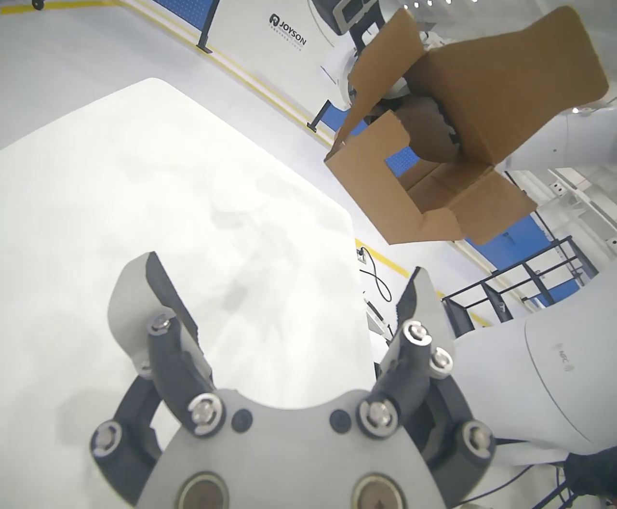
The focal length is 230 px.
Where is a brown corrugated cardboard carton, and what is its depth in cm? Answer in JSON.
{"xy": [498, 89], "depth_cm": 9.9}
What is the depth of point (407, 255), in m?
2.362
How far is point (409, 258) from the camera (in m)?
2.349
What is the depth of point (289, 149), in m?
2.168
